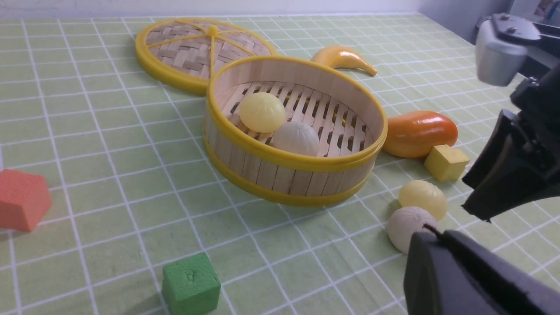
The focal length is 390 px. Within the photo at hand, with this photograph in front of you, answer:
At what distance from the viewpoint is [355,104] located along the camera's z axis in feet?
1.805

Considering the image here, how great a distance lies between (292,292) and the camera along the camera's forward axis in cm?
34.8

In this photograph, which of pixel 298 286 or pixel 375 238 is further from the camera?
pixel 375 238

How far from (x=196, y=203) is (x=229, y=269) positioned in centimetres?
8.3

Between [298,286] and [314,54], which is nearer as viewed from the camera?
[298,286]

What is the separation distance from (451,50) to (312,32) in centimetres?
34.2

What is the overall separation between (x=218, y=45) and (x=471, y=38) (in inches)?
41.04

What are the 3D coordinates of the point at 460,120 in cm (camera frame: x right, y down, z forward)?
(29.7, -7.1, 66.3)

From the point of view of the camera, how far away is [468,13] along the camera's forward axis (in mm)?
1226

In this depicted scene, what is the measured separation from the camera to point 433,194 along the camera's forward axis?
17.14 inches

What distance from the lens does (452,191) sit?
50.9 cm

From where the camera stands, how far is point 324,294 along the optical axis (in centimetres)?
35.3

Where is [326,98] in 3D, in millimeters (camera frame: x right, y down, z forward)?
(64, -93, 569)

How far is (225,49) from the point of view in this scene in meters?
0.600

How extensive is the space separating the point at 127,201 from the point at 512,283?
35.8 cm

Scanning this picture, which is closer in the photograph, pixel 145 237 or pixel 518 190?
pixel 518 190

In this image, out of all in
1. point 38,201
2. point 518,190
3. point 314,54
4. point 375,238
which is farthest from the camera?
point 314,54

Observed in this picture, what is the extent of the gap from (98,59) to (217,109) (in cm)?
25.3

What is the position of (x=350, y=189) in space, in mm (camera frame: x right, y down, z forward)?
(77, 30, 447)

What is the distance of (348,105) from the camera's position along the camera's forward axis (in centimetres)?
55.8

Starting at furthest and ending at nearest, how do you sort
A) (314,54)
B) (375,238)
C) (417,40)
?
(417,40) → (314,54) → (375,238)

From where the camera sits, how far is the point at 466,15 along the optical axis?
122.4 cm

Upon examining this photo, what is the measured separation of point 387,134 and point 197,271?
319mm
